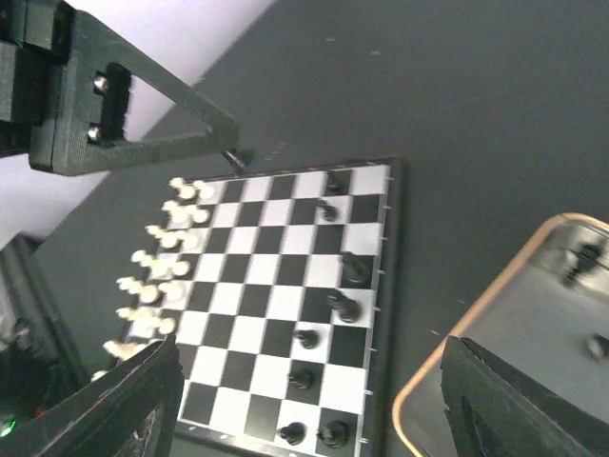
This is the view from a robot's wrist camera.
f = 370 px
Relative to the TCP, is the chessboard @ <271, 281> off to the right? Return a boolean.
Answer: false
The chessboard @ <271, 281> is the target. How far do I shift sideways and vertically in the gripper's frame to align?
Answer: left: 3.4 centimeters and down: 12.5 centimeters
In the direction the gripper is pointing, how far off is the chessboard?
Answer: 22.2 centimeters
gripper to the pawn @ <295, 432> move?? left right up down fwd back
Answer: left: 0.9 centimeters, down: 18.4 centimeters and forward: 11.0 centimeters
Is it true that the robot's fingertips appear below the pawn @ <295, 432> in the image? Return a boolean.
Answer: false
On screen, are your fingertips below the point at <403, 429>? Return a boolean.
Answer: false
